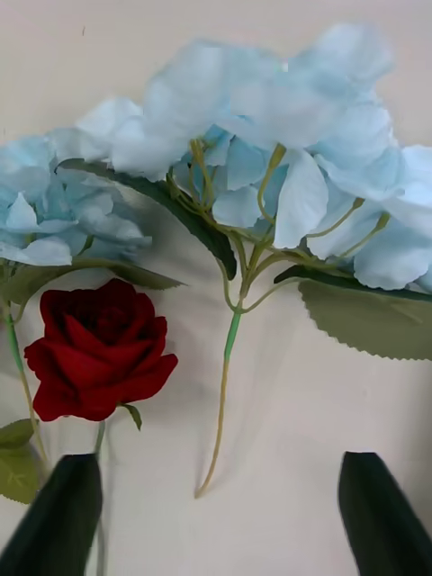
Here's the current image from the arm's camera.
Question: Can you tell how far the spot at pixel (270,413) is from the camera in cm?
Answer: Approx. 23.9 centimetres

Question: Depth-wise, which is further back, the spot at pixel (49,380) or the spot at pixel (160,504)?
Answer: The spot at pixel (160,504)

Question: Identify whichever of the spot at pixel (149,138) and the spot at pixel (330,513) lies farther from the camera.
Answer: The spot at pixel (330,513)

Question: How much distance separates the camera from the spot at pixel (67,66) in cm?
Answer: Approx. 23.3 centimetres

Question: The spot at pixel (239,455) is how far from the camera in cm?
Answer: Approx. 25.3 centimetres

